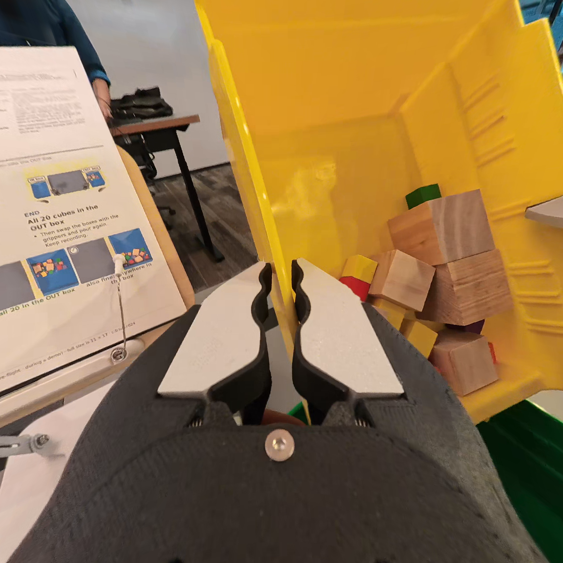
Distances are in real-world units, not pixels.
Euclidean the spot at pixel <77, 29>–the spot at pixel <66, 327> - 2.03 m
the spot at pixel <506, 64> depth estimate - 0.16 m
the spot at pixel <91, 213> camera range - 0.23 m
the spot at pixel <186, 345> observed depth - 0.08 m
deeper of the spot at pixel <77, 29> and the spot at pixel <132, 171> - the spot at pixel <77, 29>
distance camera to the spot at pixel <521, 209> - 0.17 m
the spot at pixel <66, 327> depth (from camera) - 0.21 m
